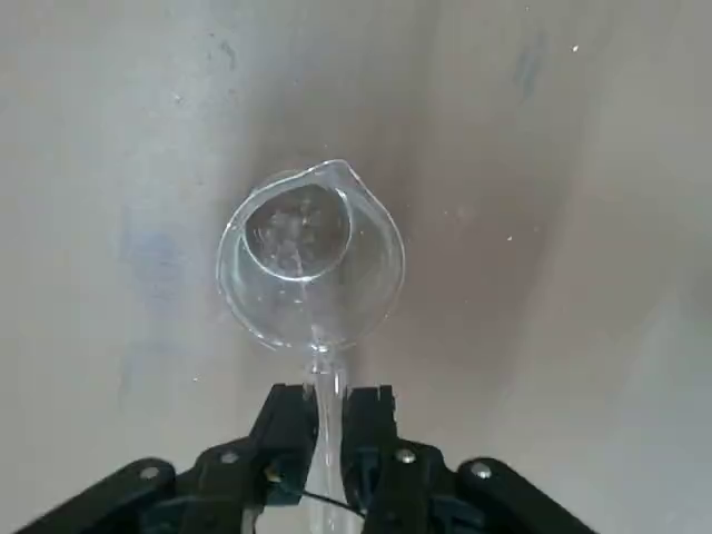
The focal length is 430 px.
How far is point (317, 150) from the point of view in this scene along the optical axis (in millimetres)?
259

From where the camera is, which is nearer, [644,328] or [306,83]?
[306,83]

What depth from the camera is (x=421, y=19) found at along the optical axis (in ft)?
0.81

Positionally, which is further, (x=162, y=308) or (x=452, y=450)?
(x=452, y=450)

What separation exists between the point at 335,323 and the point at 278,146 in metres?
0.12

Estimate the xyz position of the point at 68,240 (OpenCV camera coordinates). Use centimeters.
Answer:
(-16.8, -1.8, 24.6)

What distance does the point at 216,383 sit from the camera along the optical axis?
28.9 cm

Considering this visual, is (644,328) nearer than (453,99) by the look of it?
No

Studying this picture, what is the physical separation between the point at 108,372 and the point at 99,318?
0.04 meters

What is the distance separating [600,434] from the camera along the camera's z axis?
14.69 inches

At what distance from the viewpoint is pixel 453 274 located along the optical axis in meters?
0.30

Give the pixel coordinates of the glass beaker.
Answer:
[310, 269]

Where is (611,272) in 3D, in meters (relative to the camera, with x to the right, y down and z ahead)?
(0.192, 0.000, 0.326)

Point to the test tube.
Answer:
(325, 393)

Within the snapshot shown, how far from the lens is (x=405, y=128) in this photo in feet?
0.87

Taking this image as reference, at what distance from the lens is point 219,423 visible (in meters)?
0.30

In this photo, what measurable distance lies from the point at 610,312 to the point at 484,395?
11.9 cm

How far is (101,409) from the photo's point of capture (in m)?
0.28

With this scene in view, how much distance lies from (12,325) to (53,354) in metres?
0.03
